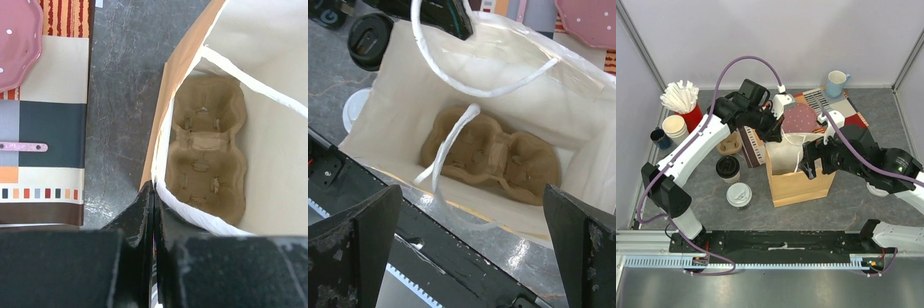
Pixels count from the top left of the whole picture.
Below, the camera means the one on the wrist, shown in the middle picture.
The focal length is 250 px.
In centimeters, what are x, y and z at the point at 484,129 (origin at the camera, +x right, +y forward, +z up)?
(3.4, 37.5, 3.6)

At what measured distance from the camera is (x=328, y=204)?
1.700 ft

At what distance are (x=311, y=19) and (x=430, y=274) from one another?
1.766 ft

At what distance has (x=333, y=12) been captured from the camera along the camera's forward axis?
51.0 cm

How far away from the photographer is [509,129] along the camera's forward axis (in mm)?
386

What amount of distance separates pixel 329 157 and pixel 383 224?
45.9 centimetres

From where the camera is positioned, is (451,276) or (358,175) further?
(358,175)

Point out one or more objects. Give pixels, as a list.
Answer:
- white handle [451, 136]

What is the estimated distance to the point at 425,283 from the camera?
45.5cm

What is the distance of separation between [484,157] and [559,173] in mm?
132

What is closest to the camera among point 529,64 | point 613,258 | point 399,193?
point 613,258

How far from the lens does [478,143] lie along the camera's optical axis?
39.4 centimetres

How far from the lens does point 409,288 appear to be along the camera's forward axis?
46.3 cm

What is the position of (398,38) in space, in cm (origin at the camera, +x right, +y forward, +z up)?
(-5.6, 22.4, 10.2)

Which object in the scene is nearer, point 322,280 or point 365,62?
point 322,280

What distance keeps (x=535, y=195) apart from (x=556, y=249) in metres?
0.27

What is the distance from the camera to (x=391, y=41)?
0.22 m

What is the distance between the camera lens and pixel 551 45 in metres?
0.19
